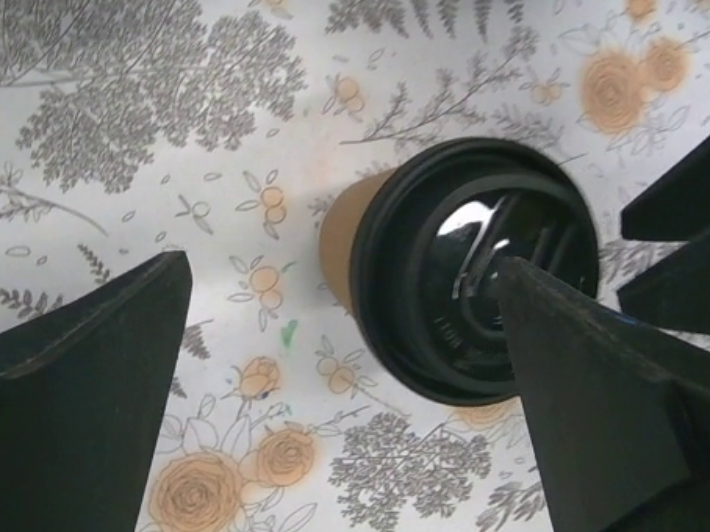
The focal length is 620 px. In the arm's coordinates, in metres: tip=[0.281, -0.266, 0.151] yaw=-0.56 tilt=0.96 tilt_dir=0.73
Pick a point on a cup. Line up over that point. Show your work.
Cup: at (416, 237)
Spot straight below the gripper: (239, 246)
Offset right in the image: about 0.032 m
Offset up in the image: about 0.007 m
Image right, in the arm's axes = (cos(yaw), sin(yaw)) = (cos(-0.56), sin(-0.56)) = (0.847, -0.531)
Image up, in the arm's axes = (-sin(yaw), cos(yaw)) = (0.531, 0.847)
Move = offset right * image right + offset up * image up = 0.032 * (0.847, -0.531) + 0.007 * (0.531, 0.847) = (0.031, -0.011) m
Goal = tip + move = (0.281, -0.266) + (0.031, -0.011) = (0.312, -0.277) m
Length of the move = sqrt(0.031^2 + (-0.011)^2) = 0.033 m
Lined up already (within 0.02 m)? 0.033 >= 0.02, so no
